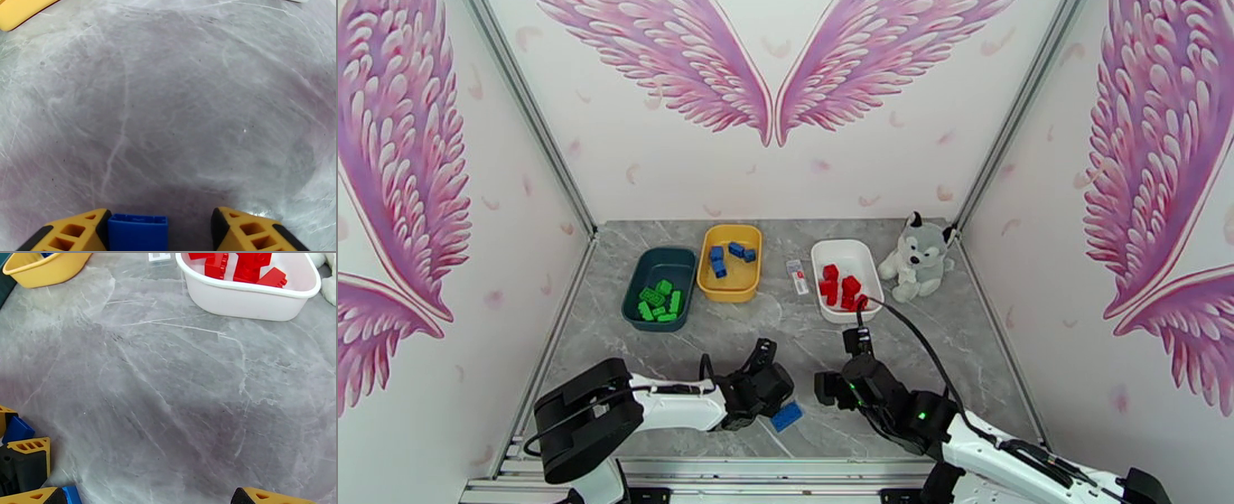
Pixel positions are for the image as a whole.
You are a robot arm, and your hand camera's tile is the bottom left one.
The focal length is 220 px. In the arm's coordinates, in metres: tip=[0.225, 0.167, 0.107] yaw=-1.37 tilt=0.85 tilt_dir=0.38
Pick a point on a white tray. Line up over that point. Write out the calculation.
White tray: pixel (242, 302)
Spot straight below the gripper: (172, 485)
Gap right in the picture ≈ 0.081 m
Gap up in the picture ≈ 0.160 m
Picture right, in the arm's axes = (cos(yaw), sin(yaw)) = (cos(-1.37), sin(-1.37)) = (0.199, -0.980)
Picture up, in the arm's axes = (-sin(yaw), cos(yaw)) = (0.980, 0.199)
Move = gap right × picture right + gap up × picture up = 0.081 × (0.199, -0.980) + 0.160 × (0.980, 0.199) = (0.173, -0.048) m
Target = tip + move = (0.225, 0.167) + (0.173, -0.048) = (0.398, 0.119) m
Distance to move = √(0.173² + (-0.048)²) = 0.180 m
Lined up before moving (within 0.02 m)? 0.180 ≥ 0.02, so no
